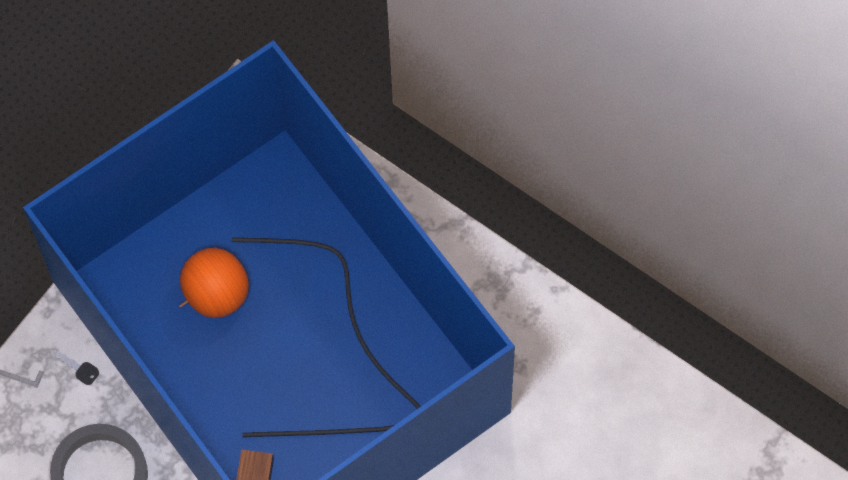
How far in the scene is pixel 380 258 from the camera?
9.680ft

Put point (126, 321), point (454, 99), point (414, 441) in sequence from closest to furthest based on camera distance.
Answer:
point (414, 441) → point (126, 321) → point (454, 99)

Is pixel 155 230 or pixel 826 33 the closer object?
pixel 826 33

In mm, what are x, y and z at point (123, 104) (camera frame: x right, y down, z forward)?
(-399, -180, 3733)

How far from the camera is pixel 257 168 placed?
298.8 cm

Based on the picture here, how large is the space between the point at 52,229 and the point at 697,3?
0.694 m

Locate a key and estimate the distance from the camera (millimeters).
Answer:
(81, 369), 2911 millimeters

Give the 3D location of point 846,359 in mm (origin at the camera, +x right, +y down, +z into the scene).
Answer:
(516, 146, 3433)

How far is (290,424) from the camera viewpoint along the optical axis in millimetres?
2888

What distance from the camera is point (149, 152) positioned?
9.246 ft

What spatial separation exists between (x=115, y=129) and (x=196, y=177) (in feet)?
2.596

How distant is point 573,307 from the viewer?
293.2cm

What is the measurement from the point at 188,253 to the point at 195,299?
0.091m

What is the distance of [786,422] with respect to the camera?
3.569 metres

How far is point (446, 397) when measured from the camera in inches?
105.47

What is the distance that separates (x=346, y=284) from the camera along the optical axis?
293.6cm

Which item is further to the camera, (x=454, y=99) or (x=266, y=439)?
(x=454, y=99)

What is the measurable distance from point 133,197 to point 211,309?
0.141 m
